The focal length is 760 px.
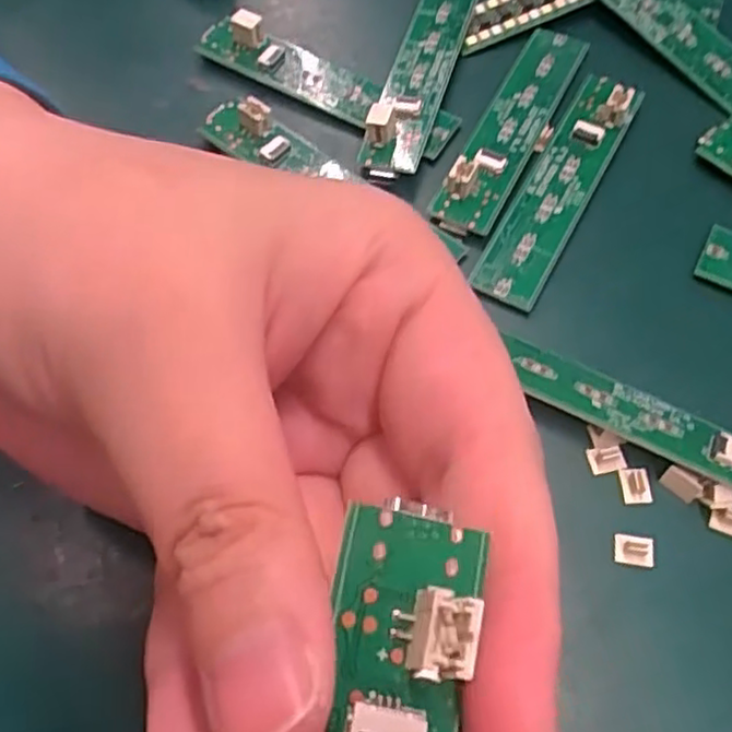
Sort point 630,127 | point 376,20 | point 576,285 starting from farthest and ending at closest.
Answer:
point 376,20
point 630,127
point 576,285

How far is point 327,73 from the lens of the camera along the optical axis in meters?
0.22

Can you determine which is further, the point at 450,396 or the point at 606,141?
the point at 606,141

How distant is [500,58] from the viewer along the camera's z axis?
23.2 cm

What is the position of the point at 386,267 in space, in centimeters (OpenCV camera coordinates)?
(0.3, -1.4, 10.5)

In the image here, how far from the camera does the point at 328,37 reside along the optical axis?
0.24 meters

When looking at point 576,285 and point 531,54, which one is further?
point 531,54

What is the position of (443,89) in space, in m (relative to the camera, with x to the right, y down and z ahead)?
(0.022, -0.079, 0.217)

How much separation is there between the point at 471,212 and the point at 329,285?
10.2 centimetres

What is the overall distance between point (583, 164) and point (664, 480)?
0.09m

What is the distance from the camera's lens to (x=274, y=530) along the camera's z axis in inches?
3.36

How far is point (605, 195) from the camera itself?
0.20m

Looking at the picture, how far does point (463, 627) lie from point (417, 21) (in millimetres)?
200

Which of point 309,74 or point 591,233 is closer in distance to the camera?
point 591,233

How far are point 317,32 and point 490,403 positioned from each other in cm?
18.0

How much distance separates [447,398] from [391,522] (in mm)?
20

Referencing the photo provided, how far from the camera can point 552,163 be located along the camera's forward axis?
207mm

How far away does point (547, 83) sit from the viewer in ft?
0.73

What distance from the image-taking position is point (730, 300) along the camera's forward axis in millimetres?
191

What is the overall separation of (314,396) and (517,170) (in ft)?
0.39

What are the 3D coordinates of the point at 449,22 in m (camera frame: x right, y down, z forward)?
(0.025, -0.103, 0.229)

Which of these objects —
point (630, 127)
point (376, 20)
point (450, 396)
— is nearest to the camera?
point (450, 396)

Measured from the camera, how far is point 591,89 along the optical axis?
0.717 feet
